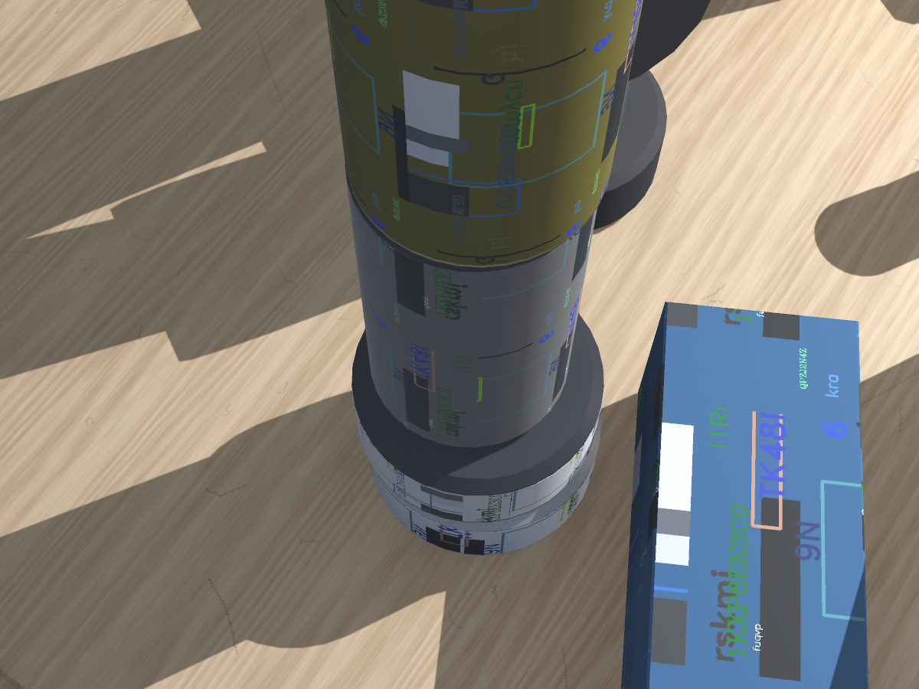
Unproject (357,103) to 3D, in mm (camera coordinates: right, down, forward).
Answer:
(-22, -51, 277)

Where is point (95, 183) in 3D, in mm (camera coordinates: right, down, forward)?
(-154, -68, 556)

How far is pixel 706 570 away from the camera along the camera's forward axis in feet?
1.326

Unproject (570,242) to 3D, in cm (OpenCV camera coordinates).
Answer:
(2.8, -2.6, 32.9)

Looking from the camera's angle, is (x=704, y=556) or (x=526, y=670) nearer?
(x=704, y=556)

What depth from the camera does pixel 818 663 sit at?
1.285ft

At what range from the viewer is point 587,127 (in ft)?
0.905

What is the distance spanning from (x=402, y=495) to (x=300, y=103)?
0.208 meters

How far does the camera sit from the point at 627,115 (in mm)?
530

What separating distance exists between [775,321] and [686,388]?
41 mm

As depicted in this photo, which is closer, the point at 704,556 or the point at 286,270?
the point at 704,556

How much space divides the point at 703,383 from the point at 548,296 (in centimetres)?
10.7

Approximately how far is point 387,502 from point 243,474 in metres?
0.059

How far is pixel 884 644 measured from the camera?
18.47 inches

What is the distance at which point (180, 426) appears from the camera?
50.6cm

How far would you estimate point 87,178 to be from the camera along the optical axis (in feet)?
1.828

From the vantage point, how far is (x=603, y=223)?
540 mm

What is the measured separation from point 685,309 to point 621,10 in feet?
0.681

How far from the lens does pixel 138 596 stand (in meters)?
0.476

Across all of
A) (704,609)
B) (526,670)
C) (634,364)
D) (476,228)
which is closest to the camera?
(476,228)

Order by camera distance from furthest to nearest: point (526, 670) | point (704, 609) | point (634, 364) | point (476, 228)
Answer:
1. point (634, 364)
2. point (526, 670)
3. point (704, 609)
4. point (476, 228)
